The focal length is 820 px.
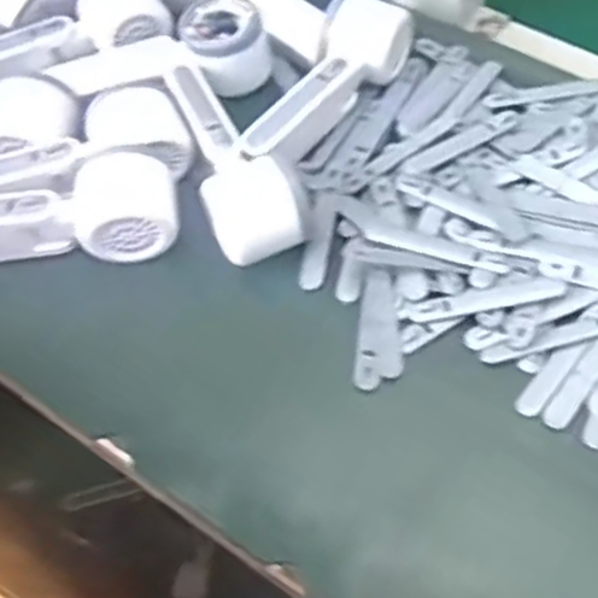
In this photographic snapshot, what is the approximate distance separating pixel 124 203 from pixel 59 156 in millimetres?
55

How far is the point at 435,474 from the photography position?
456mm

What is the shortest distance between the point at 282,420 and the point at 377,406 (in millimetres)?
56

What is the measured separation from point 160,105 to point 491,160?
23.0 centimetres

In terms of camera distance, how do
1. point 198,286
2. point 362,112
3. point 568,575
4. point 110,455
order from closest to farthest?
point 568,575
point 110,455
point 198,286
point 362,112

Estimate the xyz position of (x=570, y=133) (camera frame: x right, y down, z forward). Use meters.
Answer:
(0.188, -0.114, 0.546)

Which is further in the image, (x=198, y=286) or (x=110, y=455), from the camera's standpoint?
(x=198, y=286)

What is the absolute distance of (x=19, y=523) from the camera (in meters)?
0.818

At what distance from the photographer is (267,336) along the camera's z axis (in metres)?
0.511

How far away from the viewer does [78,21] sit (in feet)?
2.028

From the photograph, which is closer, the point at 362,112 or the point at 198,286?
the point at 198,286

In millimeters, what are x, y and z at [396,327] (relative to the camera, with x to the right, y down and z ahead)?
(59, 17, 500)

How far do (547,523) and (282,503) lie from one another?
0.143 m

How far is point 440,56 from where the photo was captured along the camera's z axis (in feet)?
2.019

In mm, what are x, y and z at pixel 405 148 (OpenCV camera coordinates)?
(73, -104, 558)

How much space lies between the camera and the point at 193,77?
0.569 m

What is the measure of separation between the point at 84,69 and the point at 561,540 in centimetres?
45.7

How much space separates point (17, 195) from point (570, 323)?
34.3 cm

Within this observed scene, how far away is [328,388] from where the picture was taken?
1.601 feet

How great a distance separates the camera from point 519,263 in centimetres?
50.5

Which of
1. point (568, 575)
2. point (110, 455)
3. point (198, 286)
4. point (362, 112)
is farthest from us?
point (362, 112)

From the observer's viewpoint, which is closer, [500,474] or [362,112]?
[500,474]

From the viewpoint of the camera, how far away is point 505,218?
1.715 ft
